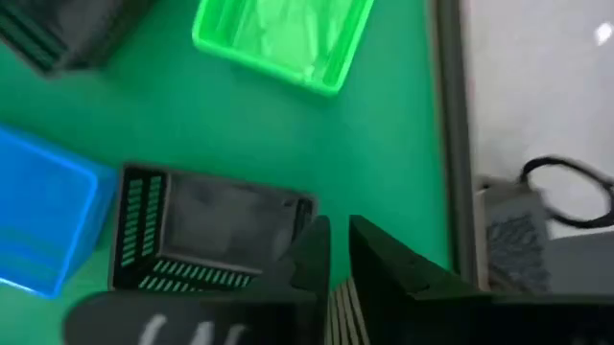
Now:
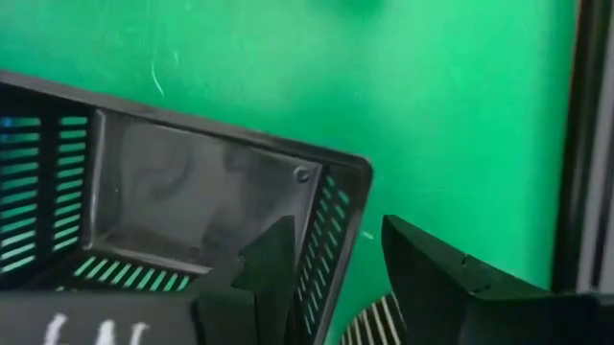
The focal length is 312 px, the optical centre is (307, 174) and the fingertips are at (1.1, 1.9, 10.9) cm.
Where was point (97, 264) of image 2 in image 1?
[165, 264]
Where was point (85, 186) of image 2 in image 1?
[158, 217]
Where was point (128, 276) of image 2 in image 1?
[184, 270]
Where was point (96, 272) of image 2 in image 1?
[165, 268]
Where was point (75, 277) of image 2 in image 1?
[154, 271]
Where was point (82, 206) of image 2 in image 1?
[156, 229]
